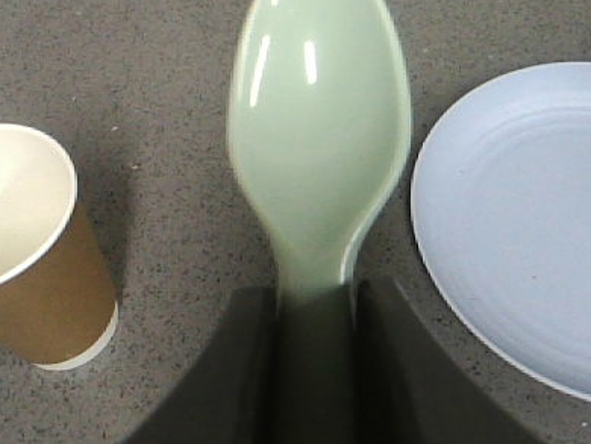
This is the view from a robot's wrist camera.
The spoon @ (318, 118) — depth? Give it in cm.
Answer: 13.0 centimeters
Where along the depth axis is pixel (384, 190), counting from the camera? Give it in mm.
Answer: 131 millimeters
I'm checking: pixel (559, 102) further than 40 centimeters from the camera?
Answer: yes
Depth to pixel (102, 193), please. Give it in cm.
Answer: 48.6 centimeters
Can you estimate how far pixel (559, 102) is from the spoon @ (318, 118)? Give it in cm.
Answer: 39.0 centimeters
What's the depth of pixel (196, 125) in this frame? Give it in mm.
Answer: 508 millimeters
